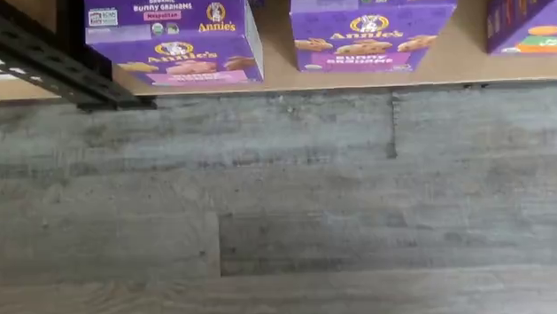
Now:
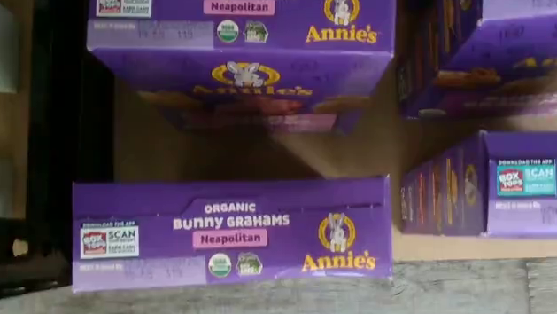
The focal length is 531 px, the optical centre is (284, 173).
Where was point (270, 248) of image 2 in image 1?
[183, 22]
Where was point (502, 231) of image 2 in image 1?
[299, 13]
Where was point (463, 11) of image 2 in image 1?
out of view
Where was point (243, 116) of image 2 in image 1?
out of view
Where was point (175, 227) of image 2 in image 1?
[136, 12]
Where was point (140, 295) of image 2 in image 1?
[133, 127]
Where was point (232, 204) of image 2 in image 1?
[164, 0]
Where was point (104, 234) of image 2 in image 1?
[101, 16]
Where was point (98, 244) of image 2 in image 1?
[98, 20]
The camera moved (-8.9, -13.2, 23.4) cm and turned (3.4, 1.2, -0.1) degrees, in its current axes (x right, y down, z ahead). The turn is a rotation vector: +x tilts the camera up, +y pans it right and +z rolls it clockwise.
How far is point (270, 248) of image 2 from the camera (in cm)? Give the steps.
Same point in image 1: (183, 22)
Lens distortion: small
Without the rotation = (183, 22) rotated by (-3.4, -1.2, 0.1) degrees = (173, 55)
Parallax in y = 55 − 248 = -193 px
Pixels from centre = 55 − 173 = -118 px
Depth = (focal length × move down − pixels from centre × move ahead) / parallax = (531 × (-13.2) − (-118) × 23.4) / (-193) = (-7009.2 − (-2761.2)) / (-193) = -4248 / (-193) = 22.0 cm
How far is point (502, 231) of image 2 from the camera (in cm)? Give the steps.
Same point in image 1: (299, 13)
Lens distortion: small
Without the rotation = (299, 13) rotated by (-3.4, -1.2, 0.1) degrees = (288, 47)
Parallax in x = 288 − 502 = -214 px
Pixels from centre = 288 − 284 = 4 px
Depth = (focal length × move right − pixels from centre × move ahead) / parallax = (531 × (-8.9) − 4 × 23.4) / (-214) = (-4725.9 − 93.6) / (-214) = -4819.5 / (-214) = 22.5 cm
